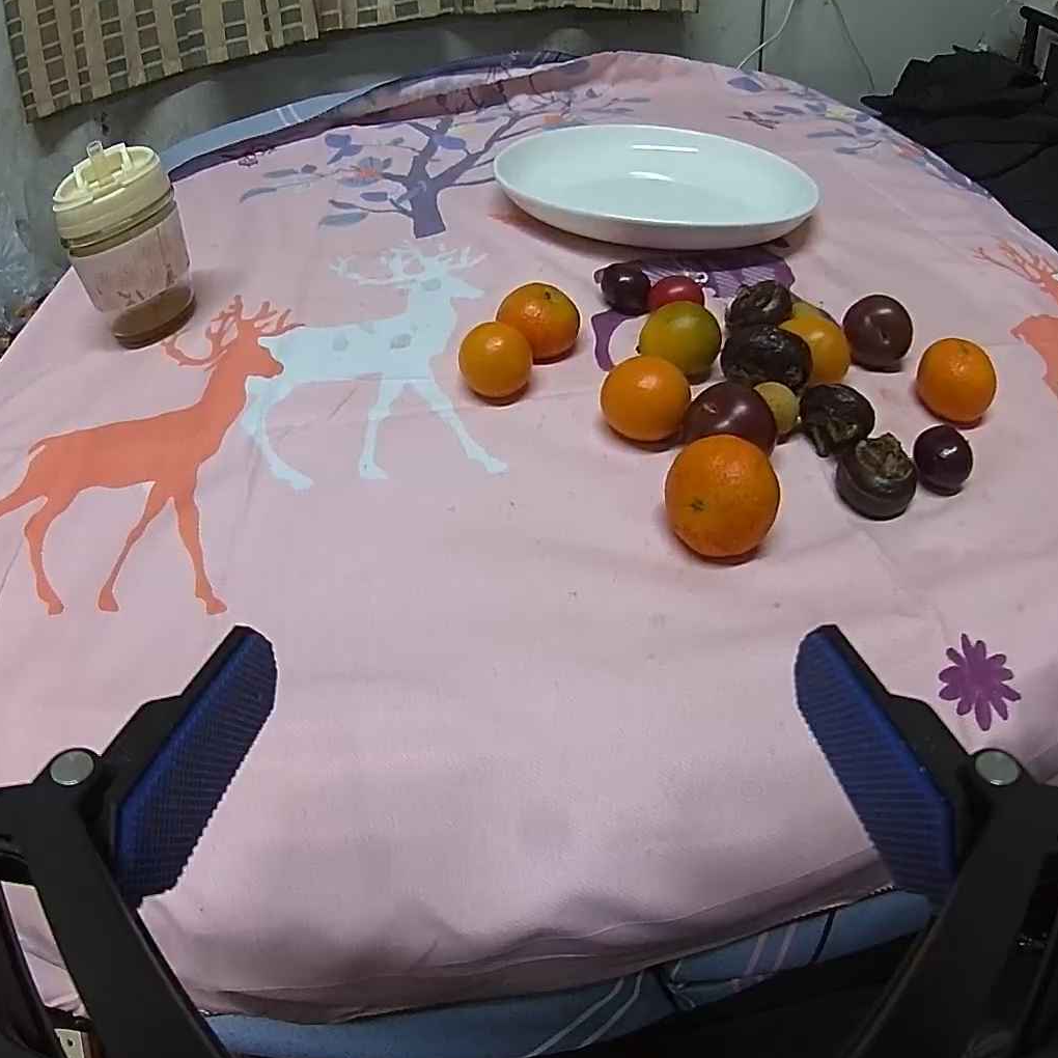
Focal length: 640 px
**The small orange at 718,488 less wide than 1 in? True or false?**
False

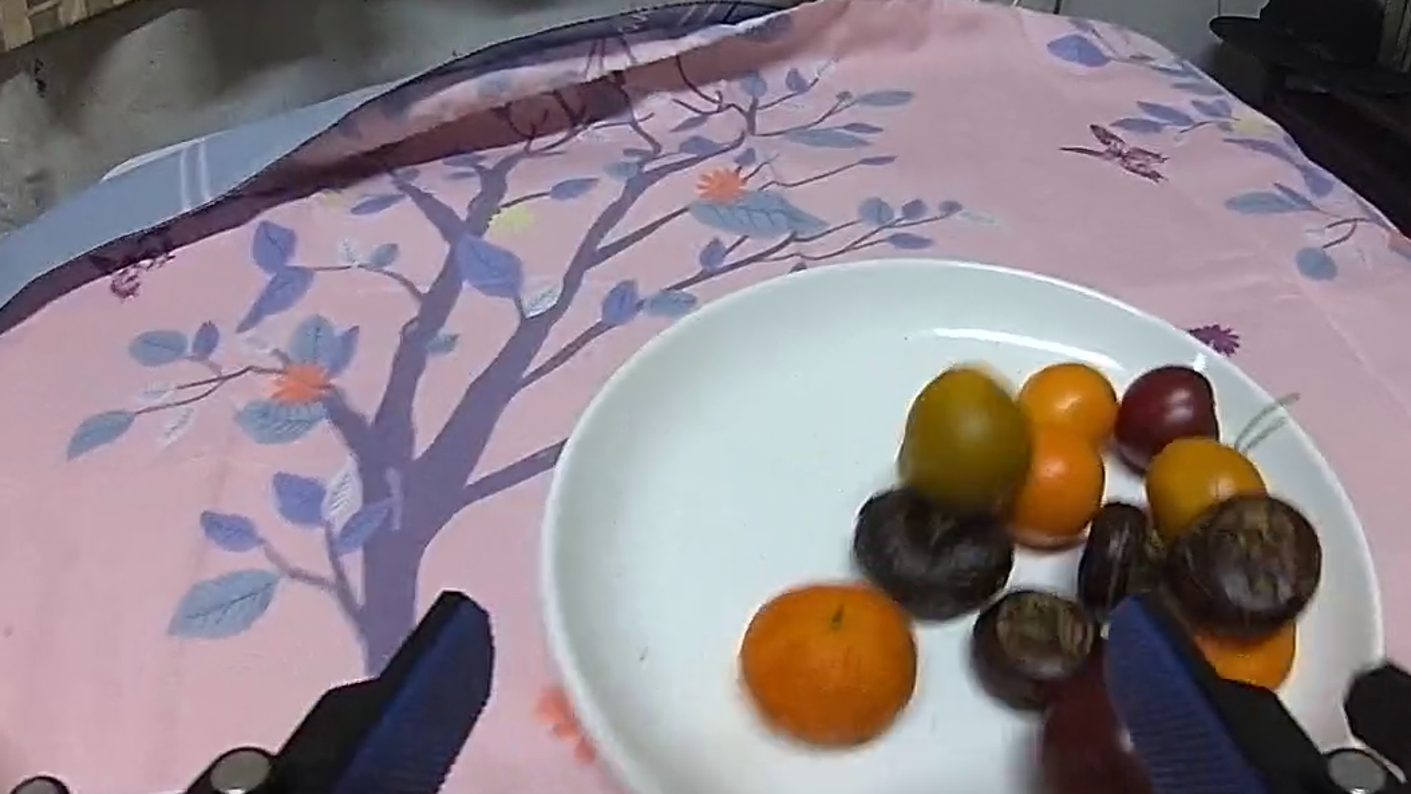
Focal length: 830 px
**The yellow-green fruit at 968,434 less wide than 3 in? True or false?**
True

